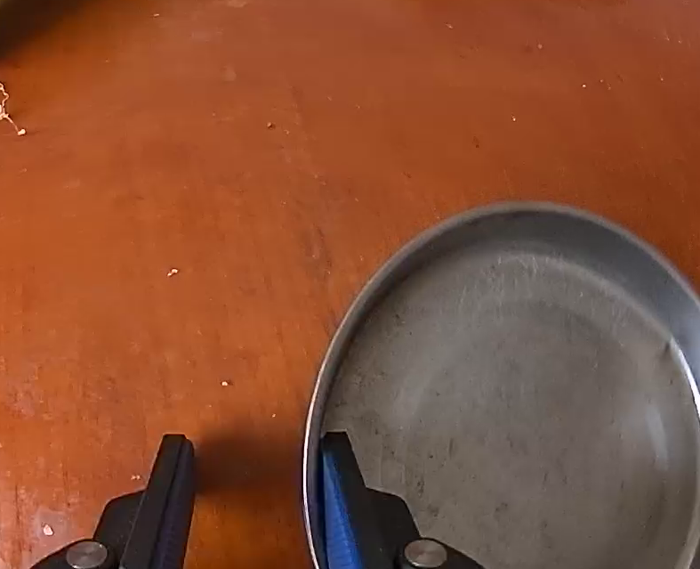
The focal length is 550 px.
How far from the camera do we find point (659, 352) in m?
0.150

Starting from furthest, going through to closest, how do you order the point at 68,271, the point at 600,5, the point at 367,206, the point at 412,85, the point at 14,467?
the point at 600,5, the point at 412,85, the point at 367,206, the point at 68,271, the point at 14,467

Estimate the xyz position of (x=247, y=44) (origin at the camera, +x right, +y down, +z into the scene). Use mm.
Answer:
(-34, -86, 180)

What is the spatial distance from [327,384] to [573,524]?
3.18 inches

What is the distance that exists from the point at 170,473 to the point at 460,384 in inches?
3.01

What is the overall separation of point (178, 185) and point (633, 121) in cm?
18.9

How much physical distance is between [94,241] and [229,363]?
52 millimetres

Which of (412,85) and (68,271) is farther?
(412,85)

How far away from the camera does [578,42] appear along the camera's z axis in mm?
224

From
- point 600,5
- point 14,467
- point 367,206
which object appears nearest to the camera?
point 14,467

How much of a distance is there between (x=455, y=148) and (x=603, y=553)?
13.3 cm

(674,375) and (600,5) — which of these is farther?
(600,5)

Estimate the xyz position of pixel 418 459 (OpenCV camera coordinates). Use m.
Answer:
(0.018, 0.043, 0.130)

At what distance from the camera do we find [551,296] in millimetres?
151

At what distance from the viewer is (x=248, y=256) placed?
147mm

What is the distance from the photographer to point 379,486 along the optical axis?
0.410 feet

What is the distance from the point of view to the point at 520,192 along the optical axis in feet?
0.579

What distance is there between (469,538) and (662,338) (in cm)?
8.6

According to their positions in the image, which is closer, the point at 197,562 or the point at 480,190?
the point at 197,562

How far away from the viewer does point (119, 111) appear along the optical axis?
6.25 inches

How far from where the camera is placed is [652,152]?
0.204 m

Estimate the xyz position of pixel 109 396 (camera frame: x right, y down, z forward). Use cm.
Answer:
(-6.0, 2.8, 12.5)

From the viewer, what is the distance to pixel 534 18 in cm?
22.3
